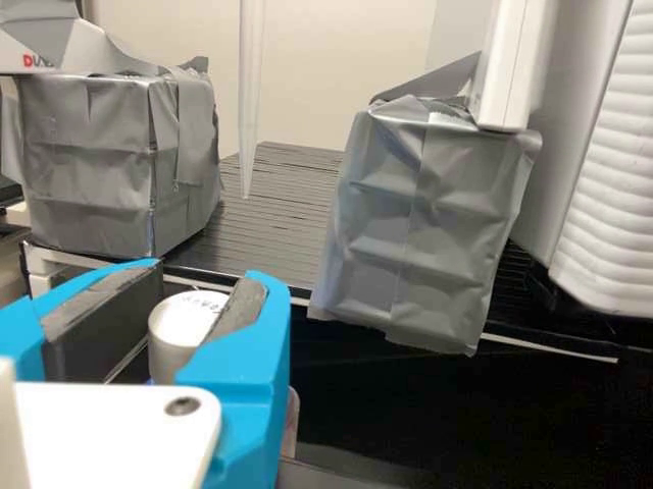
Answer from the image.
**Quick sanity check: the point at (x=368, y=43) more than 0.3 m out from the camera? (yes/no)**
Yes.

